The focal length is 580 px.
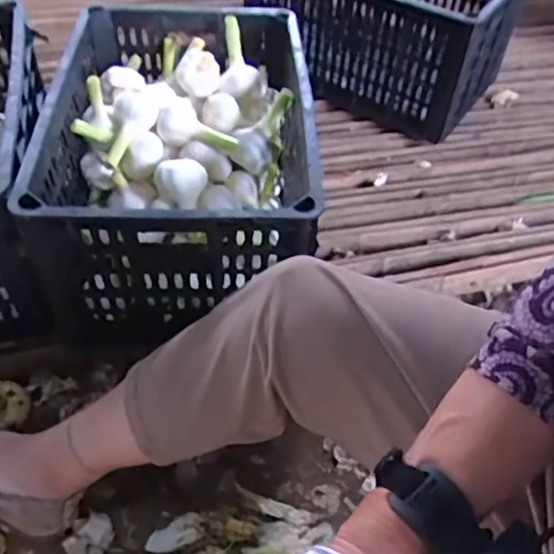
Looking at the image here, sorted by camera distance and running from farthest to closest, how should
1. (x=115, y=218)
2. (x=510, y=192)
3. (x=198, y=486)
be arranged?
(x=510, y=192) → (x=198, y=486) → (x=115, y=218)

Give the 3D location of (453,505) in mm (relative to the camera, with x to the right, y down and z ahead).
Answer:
(101, 130, 330)

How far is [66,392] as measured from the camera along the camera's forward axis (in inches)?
30.14

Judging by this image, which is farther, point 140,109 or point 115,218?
point 140,109

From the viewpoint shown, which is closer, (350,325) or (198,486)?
(350,325)

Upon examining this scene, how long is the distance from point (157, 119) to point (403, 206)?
1.362 feet

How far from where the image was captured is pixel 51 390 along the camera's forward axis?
0.761 metres

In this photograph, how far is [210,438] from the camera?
1.792ft

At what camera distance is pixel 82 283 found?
630mm

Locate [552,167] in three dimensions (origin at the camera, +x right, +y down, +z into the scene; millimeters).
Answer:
(484, -192, 1019)

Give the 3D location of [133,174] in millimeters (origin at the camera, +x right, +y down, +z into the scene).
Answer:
(-180, -129, 736)

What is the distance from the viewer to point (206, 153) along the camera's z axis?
749mm

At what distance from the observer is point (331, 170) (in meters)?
0.987

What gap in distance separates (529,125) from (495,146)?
4.41 inches

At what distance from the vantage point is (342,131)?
1.058 m

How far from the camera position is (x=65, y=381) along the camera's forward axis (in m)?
0.762

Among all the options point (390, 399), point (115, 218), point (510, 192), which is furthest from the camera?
point (510, 192)

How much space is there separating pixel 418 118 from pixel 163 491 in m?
0.777

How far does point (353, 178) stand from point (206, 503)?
56.2 centimetres

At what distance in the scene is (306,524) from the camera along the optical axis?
0.659 m

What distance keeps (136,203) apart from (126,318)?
155mm

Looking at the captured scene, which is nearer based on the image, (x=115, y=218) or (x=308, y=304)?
(x=308, y=304)

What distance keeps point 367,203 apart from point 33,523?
0.639 meters
